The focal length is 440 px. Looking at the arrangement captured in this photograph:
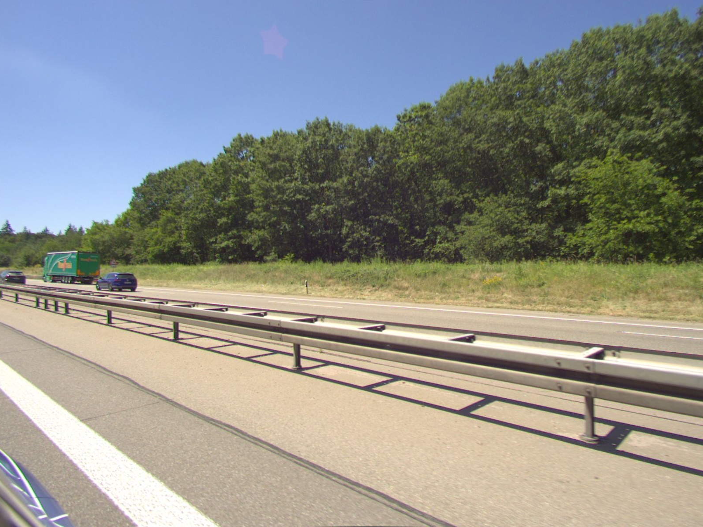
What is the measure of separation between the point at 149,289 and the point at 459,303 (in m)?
21.9

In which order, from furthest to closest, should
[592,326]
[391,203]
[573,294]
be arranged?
[391,203], [573,294], [592,326]

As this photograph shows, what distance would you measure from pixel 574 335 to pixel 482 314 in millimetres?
8263

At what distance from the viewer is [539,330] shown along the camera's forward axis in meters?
12.9

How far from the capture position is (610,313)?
66.0ft

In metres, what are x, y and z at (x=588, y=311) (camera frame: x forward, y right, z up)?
(21.16, 11.72, -2.30)

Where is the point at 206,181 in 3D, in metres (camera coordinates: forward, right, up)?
(69.52, -22.64, 12.43)

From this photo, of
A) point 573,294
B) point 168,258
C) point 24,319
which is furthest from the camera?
point 168,258

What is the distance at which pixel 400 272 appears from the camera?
3355cm

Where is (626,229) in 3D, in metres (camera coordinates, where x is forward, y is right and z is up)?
(27.97, 18.03, 2.14)

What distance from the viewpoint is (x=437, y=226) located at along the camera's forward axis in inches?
1917

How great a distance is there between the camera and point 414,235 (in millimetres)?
58061

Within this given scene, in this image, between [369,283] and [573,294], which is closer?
[573,294]

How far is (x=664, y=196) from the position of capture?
1115 inches

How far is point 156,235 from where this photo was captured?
3123 inches

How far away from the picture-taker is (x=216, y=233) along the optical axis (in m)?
79.4

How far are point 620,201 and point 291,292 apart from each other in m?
25.7

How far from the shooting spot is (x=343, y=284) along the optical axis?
116 feet

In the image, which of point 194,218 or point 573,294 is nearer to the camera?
point 573,294

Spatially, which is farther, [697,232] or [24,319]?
[697,232]

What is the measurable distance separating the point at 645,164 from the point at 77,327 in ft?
97.8

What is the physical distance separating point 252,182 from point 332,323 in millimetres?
51938

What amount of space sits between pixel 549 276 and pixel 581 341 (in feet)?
53.8
